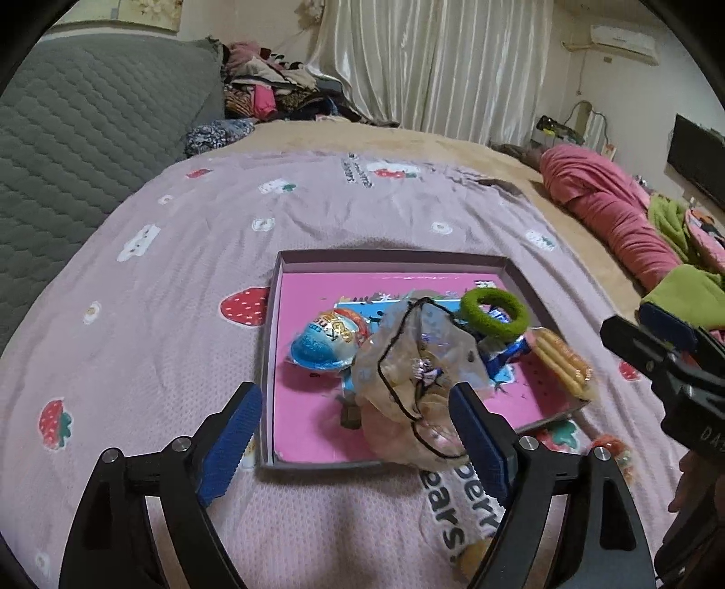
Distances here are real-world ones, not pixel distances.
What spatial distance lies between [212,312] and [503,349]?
0.294 metres

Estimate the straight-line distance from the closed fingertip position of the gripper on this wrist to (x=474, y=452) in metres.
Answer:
0.066

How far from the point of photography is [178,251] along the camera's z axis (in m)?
0.324

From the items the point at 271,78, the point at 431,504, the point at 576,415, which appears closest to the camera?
the point at 431,504

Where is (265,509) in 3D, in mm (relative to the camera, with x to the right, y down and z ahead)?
(-64, 138, 150)

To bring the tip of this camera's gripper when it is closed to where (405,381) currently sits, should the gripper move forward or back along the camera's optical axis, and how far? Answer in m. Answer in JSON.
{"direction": "forward", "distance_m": 0.035}

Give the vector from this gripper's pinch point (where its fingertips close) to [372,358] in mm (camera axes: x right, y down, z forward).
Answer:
(9, -7, 31)

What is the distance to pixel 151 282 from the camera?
0.278 m

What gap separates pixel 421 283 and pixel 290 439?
0.227 m

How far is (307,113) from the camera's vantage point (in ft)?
4.447

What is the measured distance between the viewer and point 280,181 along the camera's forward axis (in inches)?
19.53

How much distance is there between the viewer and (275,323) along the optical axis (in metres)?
0.254

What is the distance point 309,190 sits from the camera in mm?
468

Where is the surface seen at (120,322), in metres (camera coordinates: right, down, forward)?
(-0.265, 0.013, 0.230)

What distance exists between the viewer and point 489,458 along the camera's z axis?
6.9 cm

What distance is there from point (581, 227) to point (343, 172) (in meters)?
0.707

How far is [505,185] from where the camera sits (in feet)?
2.005

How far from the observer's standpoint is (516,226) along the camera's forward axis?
0.476m

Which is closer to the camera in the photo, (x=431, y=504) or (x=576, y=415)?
(x=431, y=504)

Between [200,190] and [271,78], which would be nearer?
[200,190]

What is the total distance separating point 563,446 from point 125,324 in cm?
47.2

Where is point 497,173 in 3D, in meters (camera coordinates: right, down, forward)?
(0.503, -0.496, 0.831)

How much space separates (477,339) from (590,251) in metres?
0.553

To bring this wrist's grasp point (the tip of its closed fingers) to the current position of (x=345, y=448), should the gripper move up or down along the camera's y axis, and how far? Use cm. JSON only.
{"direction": "down", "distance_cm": 6.8}

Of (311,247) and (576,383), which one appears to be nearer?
(576,383)

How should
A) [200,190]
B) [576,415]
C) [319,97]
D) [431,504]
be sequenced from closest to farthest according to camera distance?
1. [431,504]
2. [576,415]
3. [200,190]
4. [319,97]

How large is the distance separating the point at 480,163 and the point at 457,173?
13.97 inches
